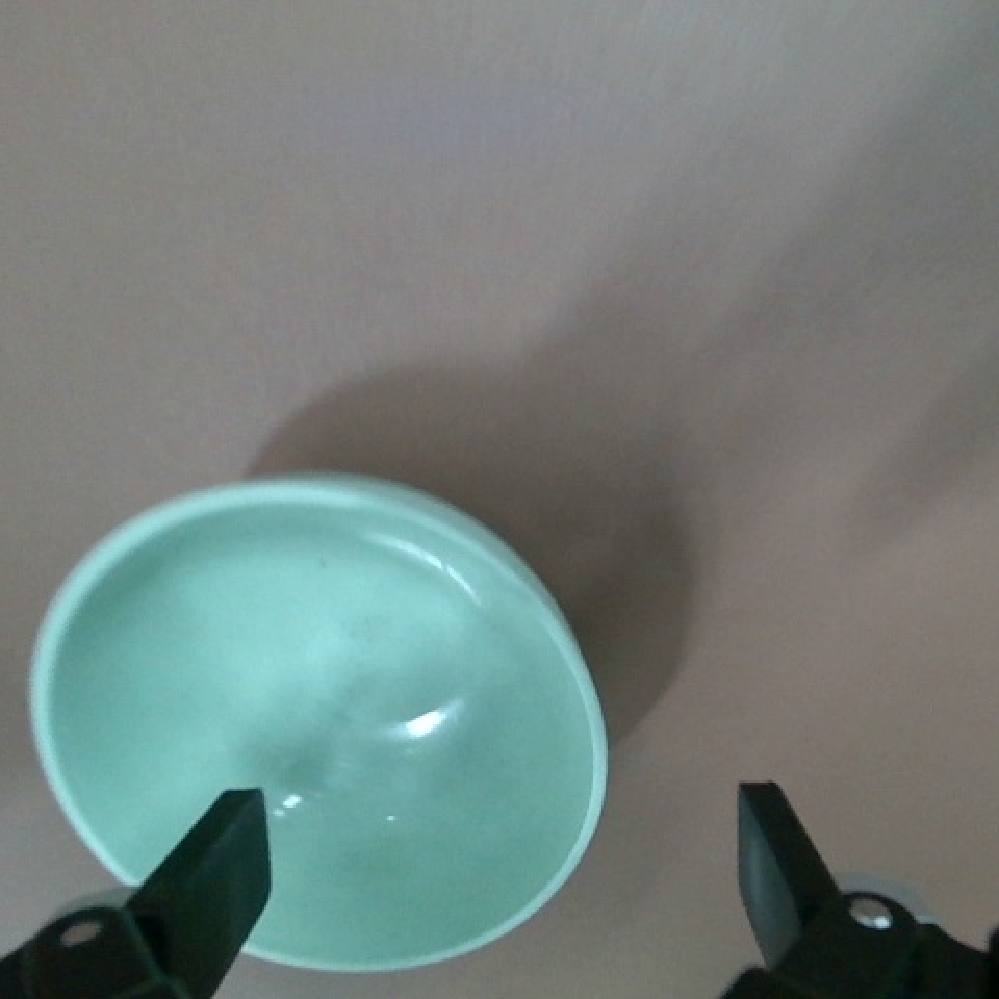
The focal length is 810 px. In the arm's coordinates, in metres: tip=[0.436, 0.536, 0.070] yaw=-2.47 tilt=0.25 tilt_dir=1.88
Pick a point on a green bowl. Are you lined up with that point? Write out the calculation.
Green bowl: at (331, 644)
Going straight down, the gripper lands at: (533, 666)
Error right in the image ≈ -0.056 m
Error up in the image ≈ 0.001 m
Image right, in the arm's axes = (cos(yaw), sin(yaw)) = (cos(-2.47), sin(-2.47)) = (-0.783, -0.622)
Image up, in the arm's axes = (-sin(yaw), cos(yaw)) = (0.622, -0.783)
Move = error right × image right + error up × image up = -0.056 × (-0.783, -0.622) + 0.001 × (0.622, -0.783) = (0.044, 0.034) m
Target = tip + move = (0.436, 0.536) + (0.044, 0.034) = (0.480, 0.570) m
Length of the move = √(0.044² + 0.034²) = 0.056 m
Lined up (within 0.02 m)? 0.056 ≥ 0.02, so no
